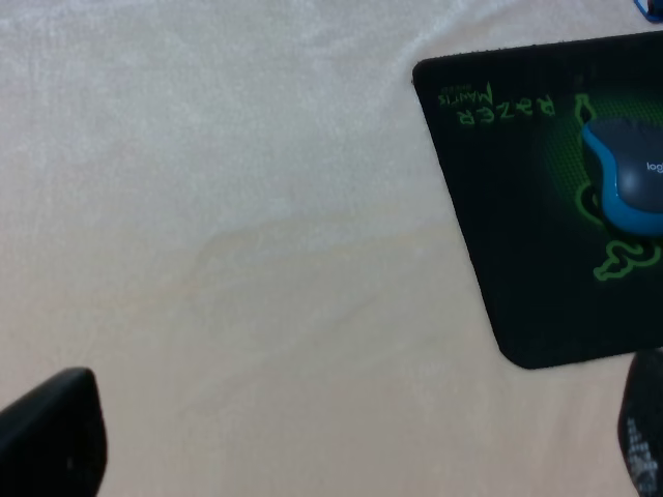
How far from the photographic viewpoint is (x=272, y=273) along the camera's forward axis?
0.384 m

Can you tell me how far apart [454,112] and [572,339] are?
0.181 m

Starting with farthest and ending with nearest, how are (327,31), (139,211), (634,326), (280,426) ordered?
(327,31)
(139,211)
(634,326)
(280,426)

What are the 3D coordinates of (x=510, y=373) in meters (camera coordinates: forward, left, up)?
(0.358, -0.098, -0.069)

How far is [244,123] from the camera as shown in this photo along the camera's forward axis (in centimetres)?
44.3

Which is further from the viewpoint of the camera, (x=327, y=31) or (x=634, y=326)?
(x=327, y=31)

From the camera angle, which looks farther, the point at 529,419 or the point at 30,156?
the point at 30,156

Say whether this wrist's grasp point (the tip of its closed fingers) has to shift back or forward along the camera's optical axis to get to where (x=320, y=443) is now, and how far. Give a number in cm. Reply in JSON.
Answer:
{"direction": "forward", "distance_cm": 21.2}

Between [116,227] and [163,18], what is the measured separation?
19.3 cm

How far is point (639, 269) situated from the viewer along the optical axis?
1.283 ft

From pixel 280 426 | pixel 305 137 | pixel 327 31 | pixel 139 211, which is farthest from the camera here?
pixel 327 31

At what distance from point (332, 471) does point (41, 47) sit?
1.230ft

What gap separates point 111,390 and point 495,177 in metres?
0.273

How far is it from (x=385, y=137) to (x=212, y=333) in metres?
0.183

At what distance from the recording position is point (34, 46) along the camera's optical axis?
1.558 ft

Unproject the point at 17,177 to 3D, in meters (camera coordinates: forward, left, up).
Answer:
(0.414, 0.209, 0.049)

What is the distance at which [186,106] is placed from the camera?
0.450m

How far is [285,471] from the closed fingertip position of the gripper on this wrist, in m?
0.223

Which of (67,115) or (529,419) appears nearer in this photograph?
(529,419)

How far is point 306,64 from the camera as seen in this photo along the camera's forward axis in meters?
0.474

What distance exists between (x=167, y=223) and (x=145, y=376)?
0.299m

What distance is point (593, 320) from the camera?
0.374m

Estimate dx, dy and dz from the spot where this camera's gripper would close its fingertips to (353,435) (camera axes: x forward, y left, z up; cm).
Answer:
(21.4, -0.5, -6.8)

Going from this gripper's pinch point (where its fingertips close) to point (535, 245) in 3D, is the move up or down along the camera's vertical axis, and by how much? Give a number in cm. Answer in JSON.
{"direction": "up", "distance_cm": 3.4}

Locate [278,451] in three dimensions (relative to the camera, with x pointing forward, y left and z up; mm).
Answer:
(333, 31, -105)

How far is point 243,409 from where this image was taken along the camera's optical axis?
34.3 cm

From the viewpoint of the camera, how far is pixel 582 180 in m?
0.424
